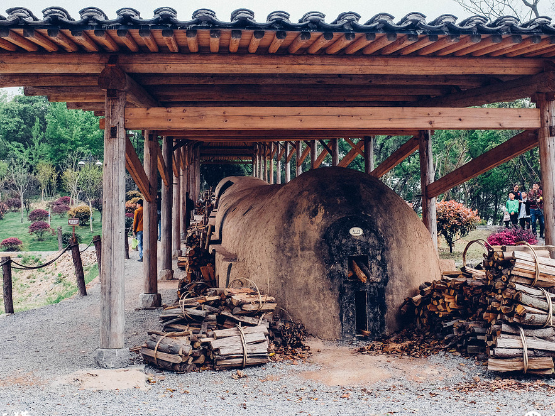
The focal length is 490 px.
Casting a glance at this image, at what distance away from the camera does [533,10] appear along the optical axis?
63.3ft

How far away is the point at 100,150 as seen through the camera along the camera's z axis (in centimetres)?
4021

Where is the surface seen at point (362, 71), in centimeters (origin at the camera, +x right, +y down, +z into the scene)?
(99, -158, 570)

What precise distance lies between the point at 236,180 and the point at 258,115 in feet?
22.1

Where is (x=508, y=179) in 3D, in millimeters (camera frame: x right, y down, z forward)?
(13403, -1657, 28295)

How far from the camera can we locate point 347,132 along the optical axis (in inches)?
349

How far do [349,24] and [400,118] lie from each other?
1.56 meters

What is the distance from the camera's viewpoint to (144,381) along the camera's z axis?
504cm

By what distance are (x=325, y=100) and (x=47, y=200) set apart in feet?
102

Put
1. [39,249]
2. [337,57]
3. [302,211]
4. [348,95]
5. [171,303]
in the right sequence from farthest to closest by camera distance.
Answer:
[39,249] > [171,303] > [348,95] > [302,211] > [337,57]

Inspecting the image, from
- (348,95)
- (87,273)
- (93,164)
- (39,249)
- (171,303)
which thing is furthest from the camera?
(93,164)

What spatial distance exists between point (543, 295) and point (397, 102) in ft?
15.3

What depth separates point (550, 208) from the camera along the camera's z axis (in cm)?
598

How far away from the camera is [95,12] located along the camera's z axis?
15.3 feet

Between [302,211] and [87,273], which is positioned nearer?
[302,211]

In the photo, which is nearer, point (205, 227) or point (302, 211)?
point (302, 211)

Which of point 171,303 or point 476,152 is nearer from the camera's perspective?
point 171,303

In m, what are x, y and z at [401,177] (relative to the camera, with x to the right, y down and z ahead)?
(7.84, -1.92, 30.93)

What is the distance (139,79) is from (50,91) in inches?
54.4

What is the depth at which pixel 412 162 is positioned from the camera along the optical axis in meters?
29.2

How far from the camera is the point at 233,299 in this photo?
580 centimetres

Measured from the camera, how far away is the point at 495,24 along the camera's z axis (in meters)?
4.93

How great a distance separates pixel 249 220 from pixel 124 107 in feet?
8.60
